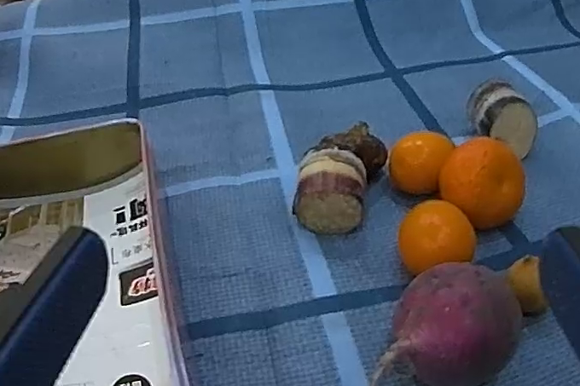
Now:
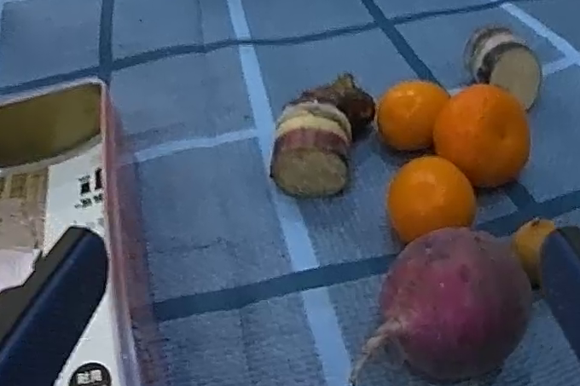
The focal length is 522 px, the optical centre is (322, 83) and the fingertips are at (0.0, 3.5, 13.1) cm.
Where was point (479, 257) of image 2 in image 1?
[478, 287]
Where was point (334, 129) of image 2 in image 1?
[352, 173]
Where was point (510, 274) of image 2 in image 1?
[504, 303]
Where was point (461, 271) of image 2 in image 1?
[463, 299]
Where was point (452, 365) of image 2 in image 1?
[453, 379]
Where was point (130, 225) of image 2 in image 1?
[167, 256]
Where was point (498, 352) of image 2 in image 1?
[492, 369]
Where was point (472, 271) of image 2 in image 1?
[472, 299]
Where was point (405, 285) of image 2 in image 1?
[415, 309]
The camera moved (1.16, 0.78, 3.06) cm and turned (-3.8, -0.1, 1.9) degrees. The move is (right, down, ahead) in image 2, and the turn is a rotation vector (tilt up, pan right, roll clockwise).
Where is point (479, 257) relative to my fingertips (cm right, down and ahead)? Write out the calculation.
Same point in image 1: (478, 287)
Lens distortion: too large to triangulate
Depth ≈ 14.6 cm
Right of the camera ≈ 4.7 cm
Down from the camera ≈ 5.2 cm
From the fingertips = (right, down, depth) - fingertips = (4.7, 5.2, 14.6) - (0.0, 3.5, 13.1) = (4.7, 1.7, 1.5) cm
Would the fingertips close on that exact spot? no
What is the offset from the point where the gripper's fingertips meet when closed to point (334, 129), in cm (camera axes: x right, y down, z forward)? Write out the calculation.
Same point in image 1: (352, 173)
Lens distortion: small
Without the rotation = (352, 173) rotated by (3.8, 0.1, -1.9) degrees = (355, 137)
Disparity in x = 355 - 334 = 21 px
Pixels from centre = 355 - 322 = 33 px
Depth = (focal length × move right - pixels from centre × move ahead) / disparity = (522 × 1.16 - 33 × 3.06) / 21 = (605.52 - 100.98) / 21 = 504.54 / 21 = 24.0 cm
Right of the camera = (x - centre x) × depth / focal length = (334 - 322) × 24.0 / 522 = 0.6 cm
Down from the camera = (y - centre y) × depth / focal length = (129 - 83) × 24.0 / 522 = 2.1 cm
From the fingertips = (right, down, depth) - fingertips = (0.6, 2.1, 24.0) - (0.0, 3.5, 13.1) = (0.6, -1.4, 10.9) cm
Would the fingertips close on that exact spot? no
